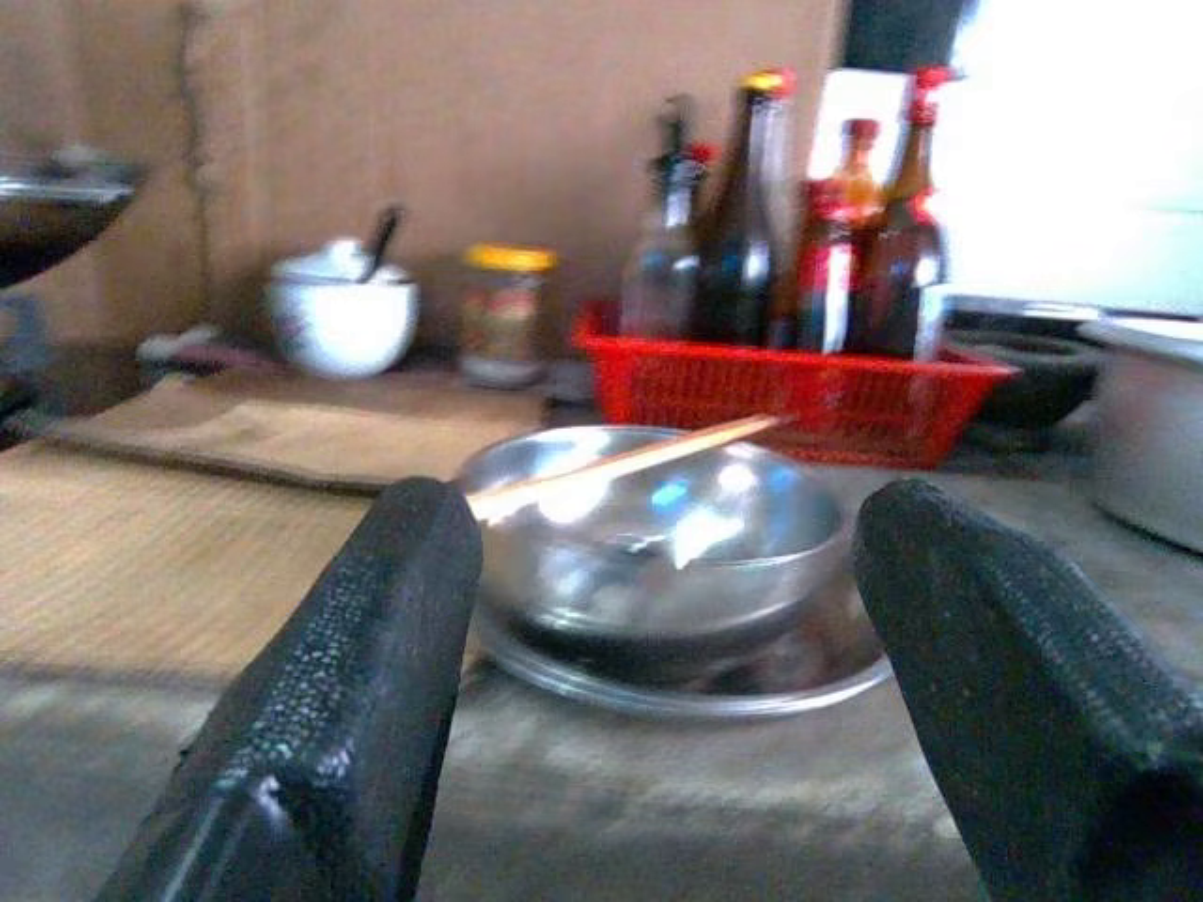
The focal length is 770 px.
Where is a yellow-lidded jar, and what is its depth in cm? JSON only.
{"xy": [508, 277], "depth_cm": 62.8}
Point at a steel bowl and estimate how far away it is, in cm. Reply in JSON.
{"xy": [658, 574], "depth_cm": 22.4}
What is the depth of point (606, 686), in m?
0.23
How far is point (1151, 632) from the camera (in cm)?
35.5
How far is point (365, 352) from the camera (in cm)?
63.3
